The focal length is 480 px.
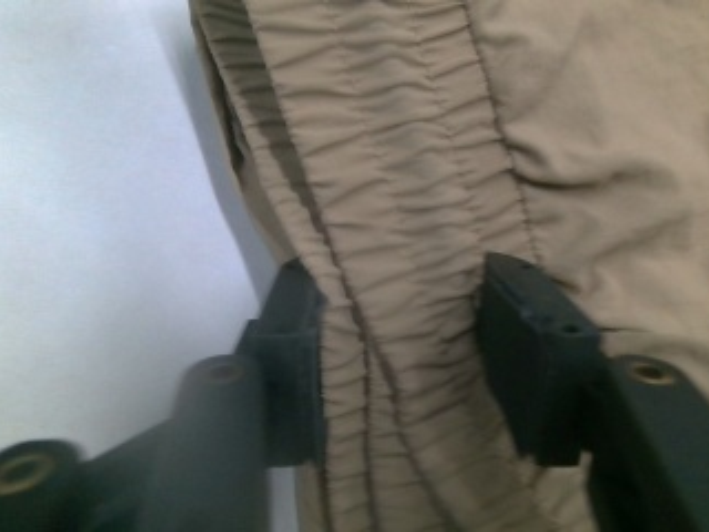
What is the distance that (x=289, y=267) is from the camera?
0.093 metres

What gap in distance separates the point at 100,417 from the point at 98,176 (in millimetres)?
55

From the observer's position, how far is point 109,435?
92 millimetres

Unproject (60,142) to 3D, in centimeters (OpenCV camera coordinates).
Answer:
(-7.0, -2.9, 11.4)

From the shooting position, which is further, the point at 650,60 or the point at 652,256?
the point at 650,60

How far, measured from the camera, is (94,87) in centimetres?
12.2

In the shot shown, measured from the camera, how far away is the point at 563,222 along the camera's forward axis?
9.9 cm

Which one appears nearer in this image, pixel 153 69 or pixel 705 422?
pixel 705 422

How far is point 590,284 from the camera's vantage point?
9.6cm

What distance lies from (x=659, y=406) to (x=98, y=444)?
9.5 cm

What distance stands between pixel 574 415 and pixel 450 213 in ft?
0.140

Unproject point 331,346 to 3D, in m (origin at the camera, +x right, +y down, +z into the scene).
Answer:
(-0.004, 0.014, 0.085)

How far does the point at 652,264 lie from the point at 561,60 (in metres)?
0.052

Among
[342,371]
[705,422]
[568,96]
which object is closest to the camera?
[705,422]

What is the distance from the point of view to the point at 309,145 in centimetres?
9.1

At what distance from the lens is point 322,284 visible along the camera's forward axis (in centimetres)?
8.9

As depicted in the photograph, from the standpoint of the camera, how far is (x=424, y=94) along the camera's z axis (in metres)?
0.099

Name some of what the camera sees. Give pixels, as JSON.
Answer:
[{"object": "ribbed elastic band", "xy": [391, 222]}]
